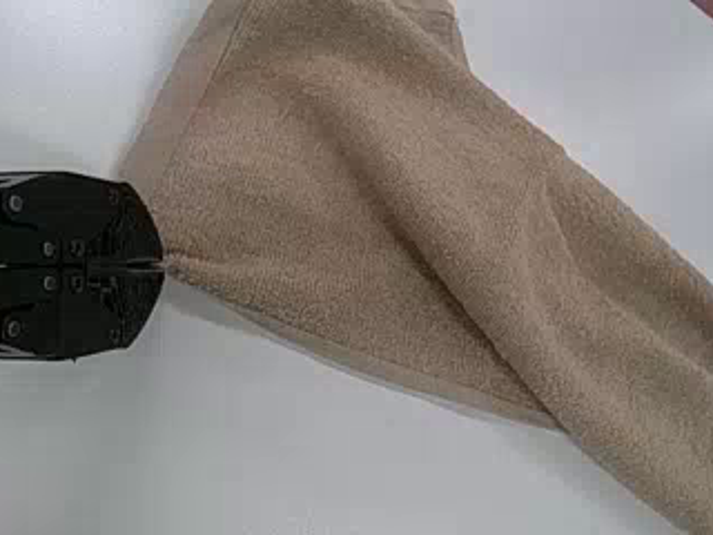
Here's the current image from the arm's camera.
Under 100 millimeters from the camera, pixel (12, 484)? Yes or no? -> No
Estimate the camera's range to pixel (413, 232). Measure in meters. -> Approx. 0.242 meters
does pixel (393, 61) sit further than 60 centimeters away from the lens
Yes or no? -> No
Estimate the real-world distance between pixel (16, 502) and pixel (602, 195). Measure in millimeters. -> Approx. 322 millimeters
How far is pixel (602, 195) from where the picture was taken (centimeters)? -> Approx. 29.4 centimeters
